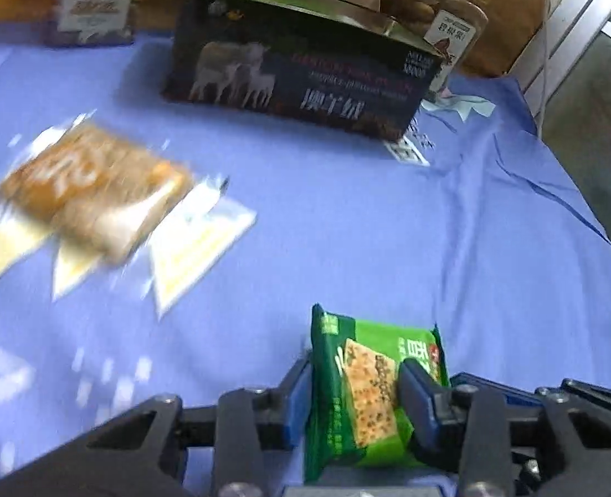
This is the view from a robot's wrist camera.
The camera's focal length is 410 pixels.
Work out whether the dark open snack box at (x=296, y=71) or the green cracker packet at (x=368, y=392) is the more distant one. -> The dark open snack box.
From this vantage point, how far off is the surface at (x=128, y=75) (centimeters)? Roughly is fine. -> 29 cm.
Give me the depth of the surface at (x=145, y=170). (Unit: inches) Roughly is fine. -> 8 in.
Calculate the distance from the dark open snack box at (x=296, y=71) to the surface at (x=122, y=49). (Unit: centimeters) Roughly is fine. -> 17 cm.
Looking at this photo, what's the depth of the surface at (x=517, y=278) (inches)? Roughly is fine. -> 11 in.
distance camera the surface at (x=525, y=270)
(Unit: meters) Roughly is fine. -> 0.28 m.
